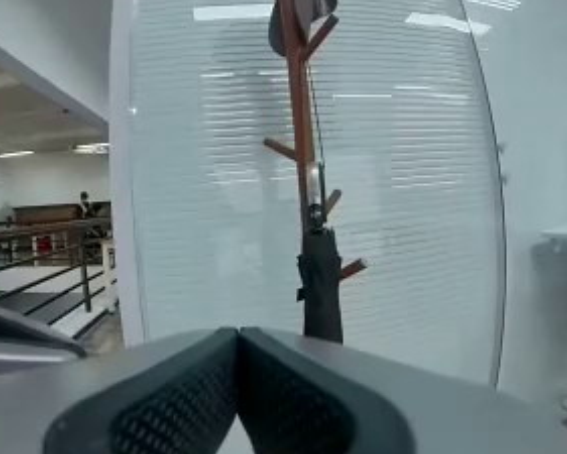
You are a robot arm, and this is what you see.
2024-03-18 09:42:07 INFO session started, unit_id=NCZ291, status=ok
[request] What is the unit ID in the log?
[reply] NCZ291
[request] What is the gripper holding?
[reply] The gripper isn't holding anything; its fingers are closed and empty.
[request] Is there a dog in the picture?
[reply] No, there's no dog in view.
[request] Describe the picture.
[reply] Above a gripper's dark textured fingers, a wooden coat stand with a folded black umbrella hanging from it stands before a glass panel with horizontal stripes, with a railing and an open room to the left.
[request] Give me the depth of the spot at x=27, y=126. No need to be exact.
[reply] 321 cm
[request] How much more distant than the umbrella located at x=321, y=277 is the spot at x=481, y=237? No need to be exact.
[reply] 42 cm
